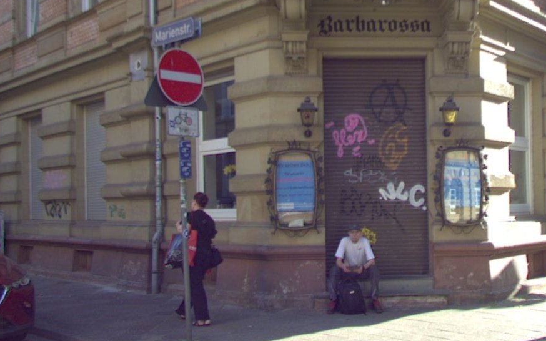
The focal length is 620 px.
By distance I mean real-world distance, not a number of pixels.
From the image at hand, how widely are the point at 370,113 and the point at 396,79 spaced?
609mm

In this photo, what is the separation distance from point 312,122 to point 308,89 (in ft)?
1.48

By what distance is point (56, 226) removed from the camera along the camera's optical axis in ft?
44.1

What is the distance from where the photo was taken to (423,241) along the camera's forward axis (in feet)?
28.8

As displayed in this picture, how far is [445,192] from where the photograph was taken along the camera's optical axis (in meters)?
8.35

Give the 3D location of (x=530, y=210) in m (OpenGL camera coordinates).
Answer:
(4.33, -0.64, -10.03)

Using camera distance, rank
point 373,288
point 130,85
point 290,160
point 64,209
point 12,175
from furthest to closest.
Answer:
point 12,175, point 64,209, point 130,85, point 290,160, point 373,288

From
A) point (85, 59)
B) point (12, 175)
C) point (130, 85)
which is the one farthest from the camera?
point (12, 175)

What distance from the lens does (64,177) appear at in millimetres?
13302

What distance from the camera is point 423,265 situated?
28.8 ft

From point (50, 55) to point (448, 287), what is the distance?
9.55 metres

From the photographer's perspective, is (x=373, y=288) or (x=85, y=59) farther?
(x=85, y=59)

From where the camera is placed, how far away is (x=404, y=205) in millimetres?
8811

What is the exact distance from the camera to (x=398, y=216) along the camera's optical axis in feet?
28.6

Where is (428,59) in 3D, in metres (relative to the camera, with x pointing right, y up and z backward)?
(2.21, 1.53, -8.68)

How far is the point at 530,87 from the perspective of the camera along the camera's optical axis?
10.2 metres

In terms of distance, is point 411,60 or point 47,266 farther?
point 47,266

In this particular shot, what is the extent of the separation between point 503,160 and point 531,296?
1.97 meters

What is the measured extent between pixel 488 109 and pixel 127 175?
631 cm

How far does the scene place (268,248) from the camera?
8434mm

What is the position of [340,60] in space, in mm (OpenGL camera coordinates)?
(986, 1531, -8980)

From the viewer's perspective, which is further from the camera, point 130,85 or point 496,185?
point 130,85

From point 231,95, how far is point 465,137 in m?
4.18
